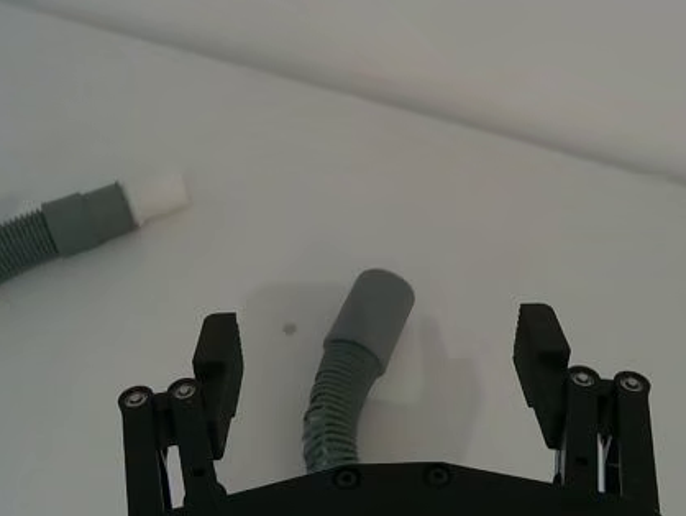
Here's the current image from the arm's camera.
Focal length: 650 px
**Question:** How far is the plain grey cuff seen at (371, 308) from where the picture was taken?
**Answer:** approximately 0.257 m

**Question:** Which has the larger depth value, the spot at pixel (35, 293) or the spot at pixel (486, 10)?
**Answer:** the spot at pixel (486, 10)

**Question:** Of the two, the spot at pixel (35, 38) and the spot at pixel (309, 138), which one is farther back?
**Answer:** the spot at pixel (35, 38)

